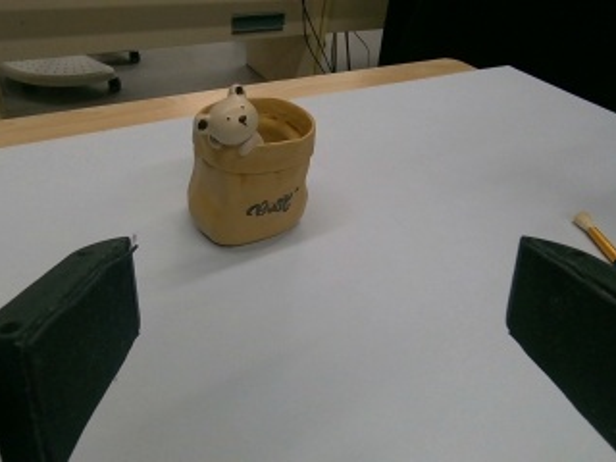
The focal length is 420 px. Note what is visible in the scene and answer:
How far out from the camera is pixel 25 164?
324 mm

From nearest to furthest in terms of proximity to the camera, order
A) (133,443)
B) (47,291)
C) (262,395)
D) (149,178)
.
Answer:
(47,291), (133,443), (262,395), (149,178)

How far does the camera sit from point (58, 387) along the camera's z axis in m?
0.061

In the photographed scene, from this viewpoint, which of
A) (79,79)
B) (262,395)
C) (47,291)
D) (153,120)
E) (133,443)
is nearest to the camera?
(47,291)

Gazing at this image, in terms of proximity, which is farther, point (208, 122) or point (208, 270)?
point (208, 270)

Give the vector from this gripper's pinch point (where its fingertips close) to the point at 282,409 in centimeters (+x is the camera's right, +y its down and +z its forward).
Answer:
(-1.5, 7.9, 8.9)

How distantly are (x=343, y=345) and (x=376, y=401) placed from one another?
0.035m

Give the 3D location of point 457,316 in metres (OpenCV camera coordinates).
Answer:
(0.091, 0.053, 0.263)

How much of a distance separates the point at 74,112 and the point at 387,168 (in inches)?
13.19

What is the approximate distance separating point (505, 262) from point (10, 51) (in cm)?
141.3

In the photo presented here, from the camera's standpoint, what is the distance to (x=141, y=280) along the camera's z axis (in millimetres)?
251

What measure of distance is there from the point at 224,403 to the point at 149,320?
0.066m

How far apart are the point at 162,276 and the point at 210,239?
0.146 ft

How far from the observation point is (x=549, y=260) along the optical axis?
0.283 ft

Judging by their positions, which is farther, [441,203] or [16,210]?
[441,203]

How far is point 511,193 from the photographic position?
1.251 feet

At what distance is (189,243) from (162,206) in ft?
0.151

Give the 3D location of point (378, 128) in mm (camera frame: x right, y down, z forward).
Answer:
(73, -109, 448)

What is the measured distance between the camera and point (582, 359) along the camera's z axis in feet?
0.262

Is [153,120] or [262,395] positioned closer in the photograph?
[262,395]

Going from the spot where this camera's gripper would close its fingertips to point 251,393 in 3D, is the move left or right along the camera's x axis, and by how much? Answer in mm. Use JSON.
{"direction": "left", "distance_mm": 30}

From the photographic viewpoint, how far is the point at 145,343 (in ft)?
0.718

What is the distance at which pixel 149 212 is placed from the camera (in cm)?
29.9

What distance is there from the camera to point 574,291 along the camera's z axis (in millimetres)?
81

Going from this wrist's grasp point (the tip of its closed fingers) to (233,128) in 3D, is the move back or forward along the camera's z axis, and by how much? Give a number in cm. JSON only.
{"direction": "forward", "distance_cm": 10.7}

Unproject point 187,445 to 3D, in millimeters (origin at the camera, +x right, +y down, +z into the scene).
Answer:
(-54, 96, 183)

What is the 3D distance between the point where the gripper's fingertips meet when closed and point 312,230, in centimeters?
19.5
